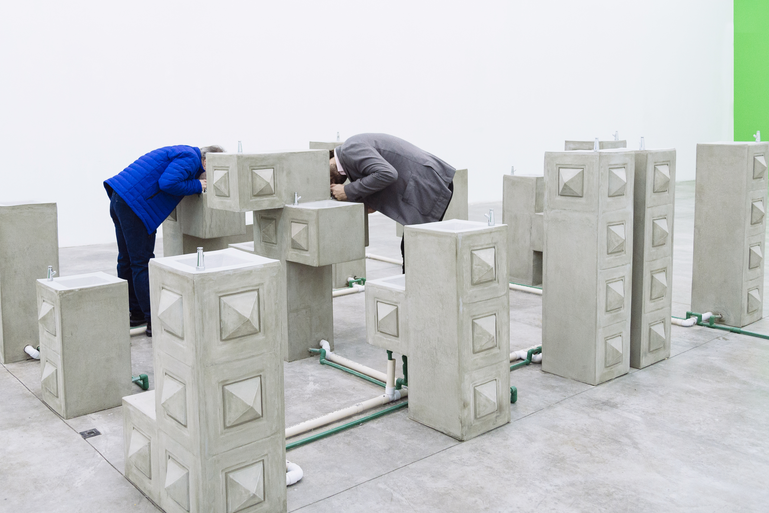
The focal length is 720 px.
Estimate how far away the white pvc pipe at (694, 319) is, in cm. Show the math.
Endpoints: (671, 322), (713, 315)
Actual span ≈ 29.6 cm
Apparent span = sqrt((713 - 671)^2 + (322 - 315)^2) = 43 px
Distance = focal length * actual span / apparent span = 720 * 29.6 / 43 = 495.6 cm
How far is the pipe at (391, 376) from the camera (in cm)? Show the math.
Endpoints: (389, 353), (390, 400)
Actual span ≈ 23.3 cm
Apparent span = sqrt((390 - 389)^2 + (400 - 353)^2) = 47 px
Distance = focal length * actual span / apparent span = 720 * 23.3 / 47 = 356.9 cm
